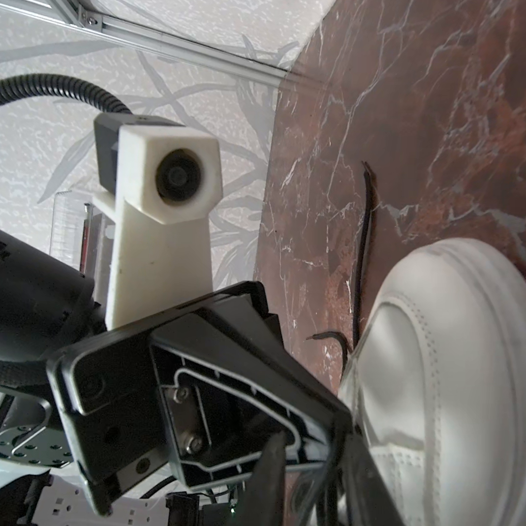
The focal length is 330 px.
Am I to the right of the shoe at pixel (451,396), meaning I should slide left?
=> Nope
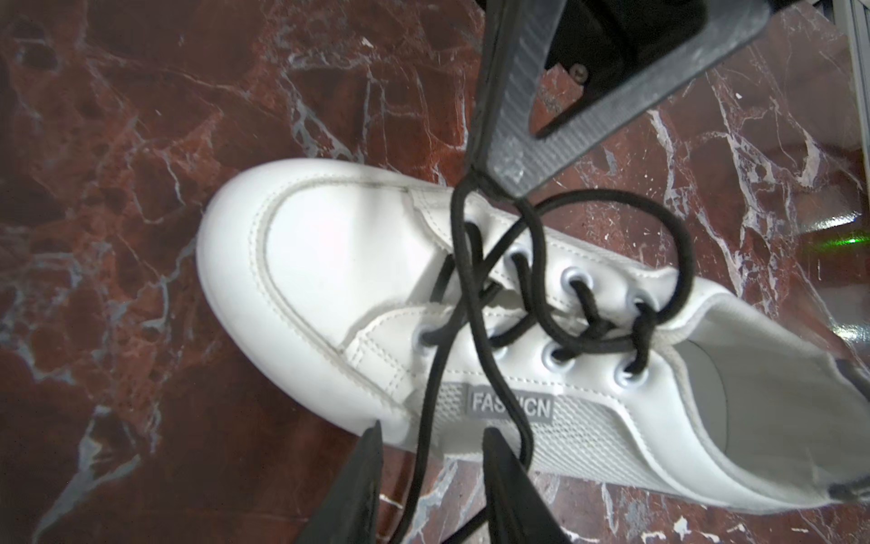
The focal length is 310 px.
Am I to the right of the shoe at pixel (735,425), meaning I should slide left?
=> Nope
